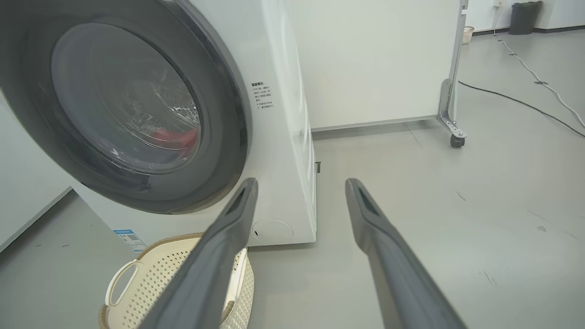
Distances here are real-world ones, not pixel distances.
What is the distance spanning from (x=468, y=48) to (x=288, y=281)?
8.345ft

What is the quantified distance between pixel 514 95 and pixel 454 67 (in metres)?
0.618

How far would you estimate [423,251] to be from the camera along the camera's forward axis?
57.6 centimetres

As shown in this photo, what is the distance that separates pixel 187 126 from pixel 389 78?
2.546 feet

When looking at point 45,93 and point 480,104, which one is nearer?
point 45,93

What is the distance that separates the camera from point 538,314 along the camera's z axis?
416 mm

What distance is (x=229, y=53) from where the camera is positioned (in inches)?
13.53

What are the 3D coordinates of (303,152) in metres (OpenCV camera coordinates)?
(0.024, -0.066, 0.526)

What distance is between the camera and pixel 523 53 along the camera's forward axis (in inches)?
62.80

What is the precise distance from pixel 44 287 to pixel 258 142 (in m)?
0.902

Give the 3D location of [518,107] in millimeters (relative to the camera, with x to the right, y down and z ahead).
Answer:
(1086, -350, 1043)

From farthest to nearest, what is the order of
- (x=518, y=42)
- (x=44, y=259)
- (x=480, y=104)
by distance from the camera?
(x=518, y=42), (x=480, y=104), (x=44, y=259)

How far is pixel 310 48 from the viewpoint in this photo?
33.09 inches

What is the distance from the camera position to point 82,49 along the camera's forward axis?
37.2 centimetres

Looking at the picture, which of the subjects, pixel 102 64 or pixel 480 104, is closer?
pixel 102 64

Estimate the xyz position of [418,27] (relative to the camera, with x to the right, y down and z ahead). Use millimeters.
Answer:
(435, -529, 766)

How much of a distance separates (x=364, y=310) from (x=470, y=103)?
1241 mm

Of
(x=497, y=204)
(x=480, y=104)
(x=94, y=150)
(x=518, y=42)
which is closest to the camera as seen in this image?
(x=94, y=150)

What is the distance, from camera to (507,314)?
431mm

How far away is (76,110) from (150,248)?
33.9 centimetres

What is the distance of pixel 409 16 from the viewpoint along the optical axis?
2.452ft

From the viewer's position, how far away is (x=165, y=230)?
614 mm

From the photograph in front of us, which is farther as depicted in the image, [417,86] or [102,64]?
[417,86]
